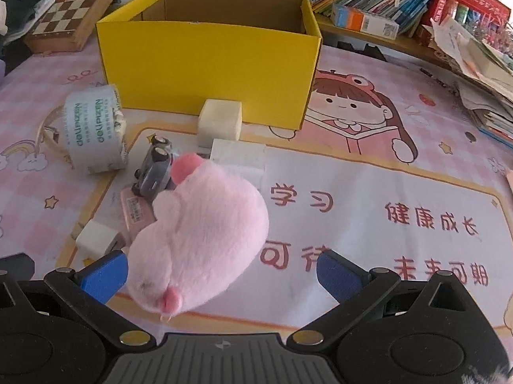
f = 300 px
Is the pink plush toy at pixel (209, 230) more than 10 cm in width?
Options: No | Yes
No
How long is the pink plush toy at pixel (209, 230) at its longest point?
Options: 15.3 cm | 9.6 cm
9.6 cm
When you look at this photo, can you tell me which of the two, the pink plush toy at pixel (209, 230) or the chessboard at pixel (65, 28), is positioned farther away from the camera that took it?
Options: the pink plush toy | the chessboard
the chessboard
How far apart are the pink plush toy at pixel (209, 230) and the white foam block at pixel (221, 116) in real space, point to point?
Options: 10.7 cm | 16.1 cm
16.1 cm
